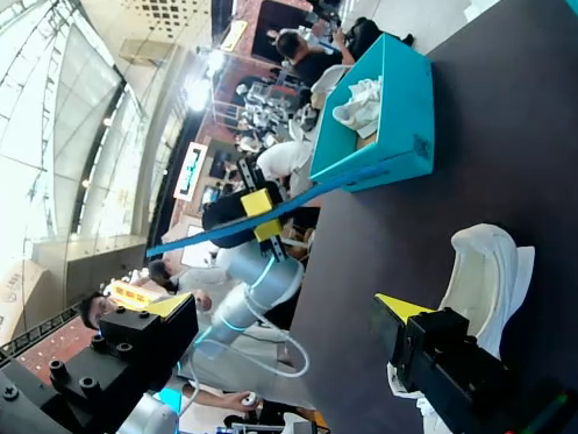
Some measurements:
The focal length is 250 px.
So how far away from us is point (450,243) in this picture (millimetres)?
335 millimetres.

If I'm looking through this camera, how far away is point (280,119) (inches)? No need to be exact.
182 inches.

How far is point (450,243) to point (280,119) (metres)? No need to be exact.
4.76 metres.

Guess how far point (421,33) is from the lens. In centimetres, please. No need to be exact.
153 centimetres.

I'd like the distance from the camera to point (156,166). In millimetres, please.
6500 millimetres.

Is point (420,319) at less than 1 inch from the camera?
Nope.

